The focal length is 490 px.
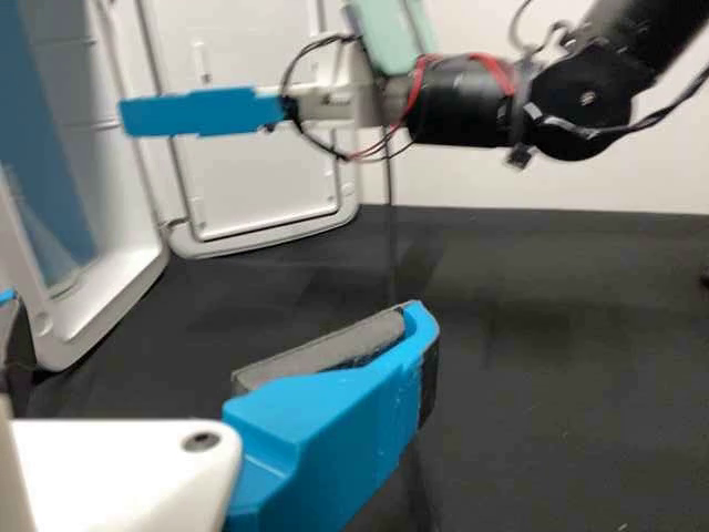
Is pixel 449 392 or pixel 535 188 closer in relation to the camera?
pixel 449 392

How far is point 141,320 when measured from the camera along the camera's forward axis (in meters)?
0.49

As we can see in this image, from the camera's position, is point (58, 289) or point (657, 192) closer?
point (58, 289)

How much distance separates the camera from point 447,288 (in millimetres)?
495

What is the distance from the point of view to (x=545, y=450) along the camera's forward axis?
301 mm

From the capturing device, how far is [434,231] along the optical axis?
638 mm

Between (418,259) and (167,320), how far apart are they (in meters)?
0.27

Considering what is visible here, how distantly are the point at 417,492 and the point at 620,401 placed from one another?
15.6 cm

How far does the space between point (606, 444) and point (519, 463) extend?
56mm

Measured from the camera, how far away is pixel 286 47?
593mm

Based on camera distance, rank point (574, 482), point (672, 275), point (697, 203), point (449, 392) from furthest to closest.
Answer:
point (697, 203), point (672, 275), point (449, 392), point (574, 482)

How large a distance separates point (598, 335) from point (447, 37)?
43.5cm

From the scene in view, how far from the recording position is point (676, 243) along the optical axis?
21.50 inches

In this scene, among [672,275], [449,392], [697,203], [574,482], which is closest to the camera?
[574,482]

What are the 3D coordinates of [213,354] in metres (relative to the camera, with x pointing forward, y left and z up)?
(0.423, 0.118, -0.073)

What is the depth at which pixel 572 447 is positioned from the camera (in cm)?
30.2

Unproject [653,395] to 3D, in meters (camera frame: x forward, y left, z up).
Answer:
(0.337, -0.202, -0.085)

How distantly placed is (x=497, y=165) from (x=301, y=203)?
0.904 ft

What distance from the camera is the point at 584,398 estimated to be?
339 millimetres

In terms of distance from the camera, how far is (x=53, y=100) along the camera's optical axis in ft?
1.80

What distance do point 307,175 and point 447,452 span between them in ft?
1.44

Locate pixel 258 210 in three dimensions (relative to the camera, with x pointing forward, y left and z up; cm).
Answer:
(64.8, 12.2, 7.6)

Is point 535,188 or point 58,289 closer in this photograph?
point 58,289
